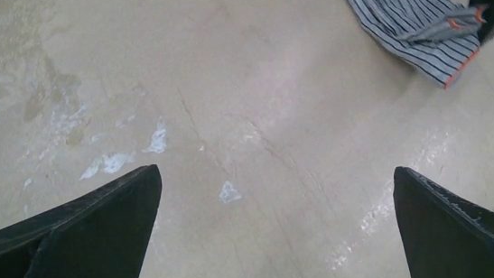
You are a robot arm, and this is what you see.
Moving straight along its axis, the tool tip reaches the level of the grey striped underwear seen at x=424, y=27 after 7.6 inches.
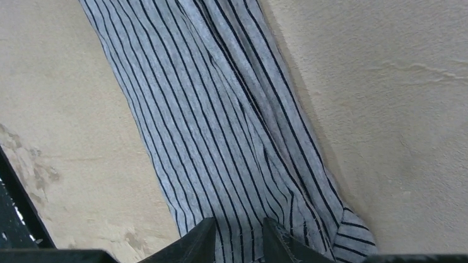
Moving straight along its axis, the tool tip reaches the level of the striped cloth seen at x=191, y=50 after 2.0 inches.
